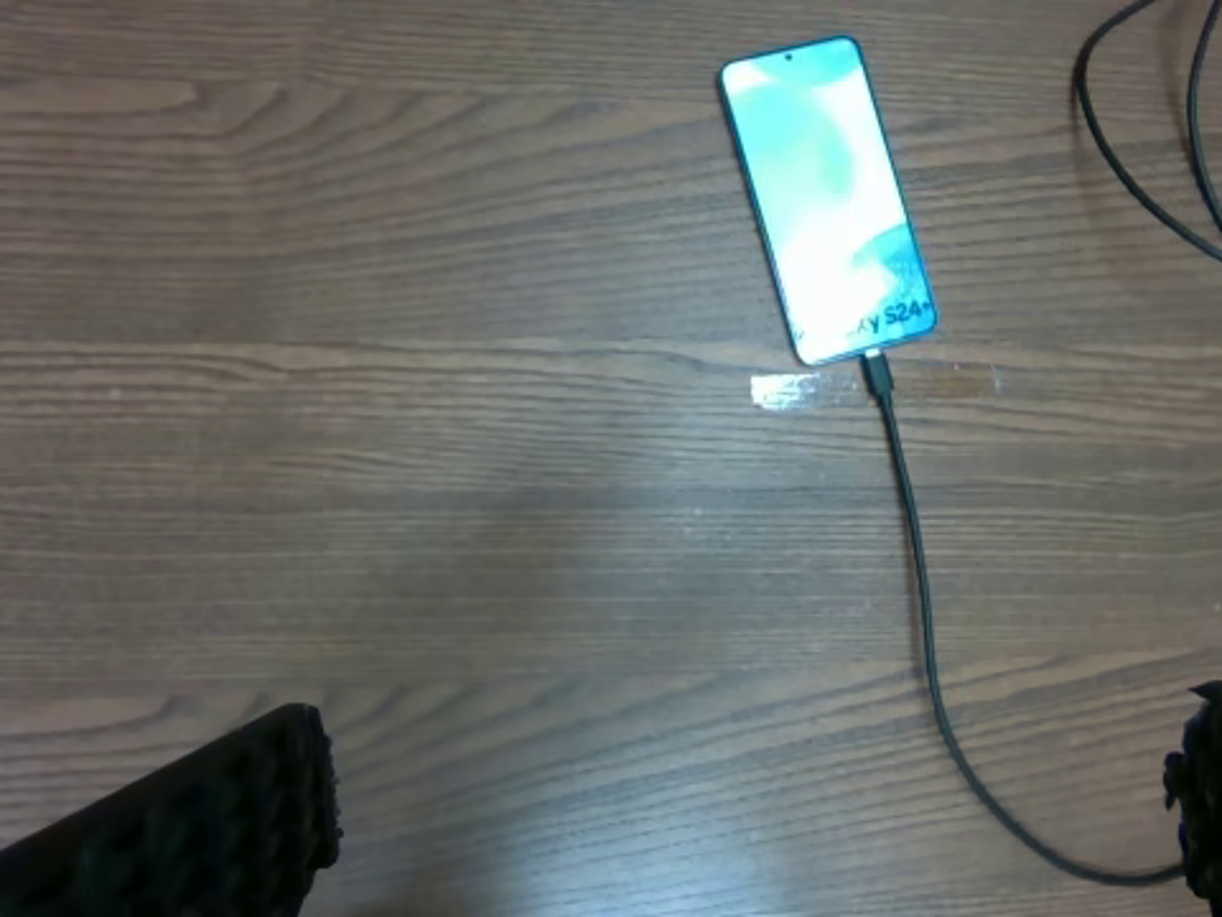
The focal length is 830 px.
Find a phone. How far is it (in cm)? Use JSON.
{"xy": [813, 149], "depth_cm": 41.4}
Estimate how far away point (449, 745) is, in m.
0.390
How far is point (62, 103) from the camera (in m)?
0.374
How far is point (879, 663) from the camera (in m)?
0.419
